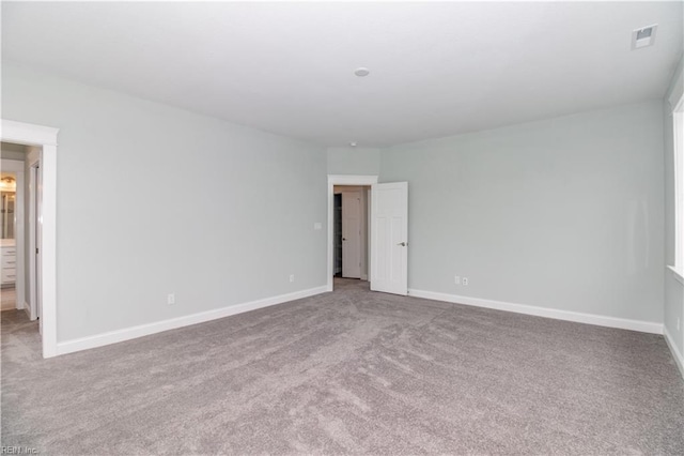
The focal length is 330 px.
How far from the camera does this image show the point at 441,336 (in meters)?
3.71

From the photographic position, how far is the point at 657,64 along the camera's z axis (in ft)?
9.49

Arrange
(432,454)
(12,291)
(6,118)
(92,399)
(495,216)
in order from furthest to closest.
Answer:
(12,291) > (495,216) > (6,118) > (92,399) > (432,454)

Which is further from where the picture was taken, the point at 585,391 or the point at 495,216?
the point at 495,216

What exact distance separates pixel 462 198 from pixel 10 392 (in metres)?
5.47

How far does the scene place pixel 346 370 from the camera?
2848 millimetres

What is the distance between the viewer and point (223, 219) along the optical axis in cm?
448

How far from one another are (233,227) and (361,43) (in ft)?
9.84

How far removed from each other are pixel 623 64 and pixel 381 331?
11.3 ft

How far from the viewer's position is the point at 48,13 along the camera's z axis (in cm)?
221

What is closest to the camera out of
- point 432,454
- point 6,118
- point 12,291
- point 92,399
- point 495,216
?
point 432,454

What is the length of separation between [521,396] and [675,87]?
3060 mm

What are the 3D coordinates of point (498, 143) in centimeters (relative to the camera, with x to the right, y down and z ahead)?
(231, -124, 487)

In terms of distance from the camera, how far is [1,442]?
190cm

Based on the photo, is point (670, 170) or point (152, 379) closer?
point (152, 379)

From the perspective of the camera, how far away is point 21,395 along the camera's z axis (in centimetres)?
243

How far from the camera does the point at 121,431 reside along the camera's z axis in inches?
80.1

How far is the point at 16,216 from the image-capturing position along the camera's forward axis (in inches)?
192

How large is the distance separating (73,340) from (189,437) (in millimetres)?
2147

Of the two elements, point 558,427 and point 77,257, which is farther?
point 77,257

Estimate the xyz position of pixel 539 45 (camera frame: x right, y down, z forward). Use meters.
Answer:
(1.52, -1.41, 2.56)

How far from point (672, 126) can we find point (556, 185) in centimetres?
130

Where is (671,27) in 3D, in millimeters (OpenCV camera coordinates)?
(2322, -1411, 2330)
